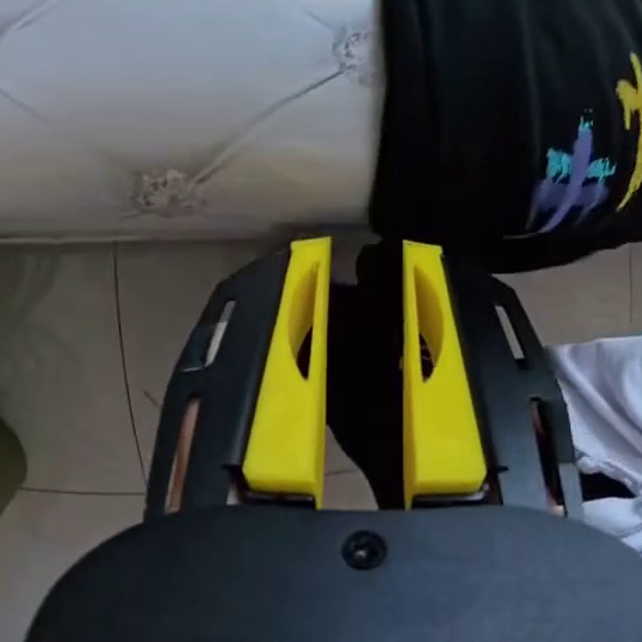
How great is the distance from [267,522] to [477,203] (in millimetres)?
214

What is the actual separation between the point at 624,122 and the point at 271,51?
242 mm

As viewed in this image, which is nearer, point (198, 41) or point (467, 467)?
point (467, 467)

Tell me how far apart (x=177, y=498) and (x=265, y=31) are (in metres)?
0.182

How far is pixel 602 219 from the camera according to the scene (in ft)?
0.803

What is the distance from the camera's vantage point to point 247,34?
0.147 meters

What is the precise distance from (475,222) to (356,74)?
117 millimetres

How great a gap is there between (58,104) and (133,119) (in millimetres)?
39

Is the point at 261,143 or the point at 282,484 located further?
the point at 261,143

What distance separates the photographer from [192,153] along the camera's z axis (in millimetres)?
173

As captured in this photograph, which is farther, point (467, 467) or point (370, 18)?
point (370, 18)

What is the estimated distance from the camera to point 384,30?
0.537 feet

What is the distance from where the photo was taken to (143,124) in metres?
0.156

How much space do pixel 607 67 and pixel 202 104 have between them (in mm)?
261

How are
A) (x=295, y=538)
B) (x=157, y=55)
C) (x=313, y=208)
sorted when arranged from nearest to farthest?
(x=295, y=538) < (x=157, y=55) < (x=313, y=208)

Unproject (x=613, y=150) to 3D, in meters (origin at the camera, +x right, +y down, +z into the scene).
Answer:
(0.200, -0.110, 0.205)

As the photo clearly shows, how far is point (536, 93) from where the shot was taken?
179 mm

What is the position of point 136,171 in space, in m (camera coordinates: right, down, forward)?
(-0.093, -0.069, 0.175)

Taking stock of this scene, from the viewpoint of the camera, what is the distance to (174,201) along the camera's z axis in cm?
19.4

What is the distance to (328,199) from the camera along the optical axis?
0.213 metres

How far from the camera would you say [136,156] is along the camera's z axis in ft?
0.550

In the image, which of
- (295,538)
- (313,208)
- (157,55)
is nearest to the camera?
(295,538)

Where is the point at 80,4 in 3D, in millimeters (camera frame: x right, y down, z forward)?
(-118, -135, 125)
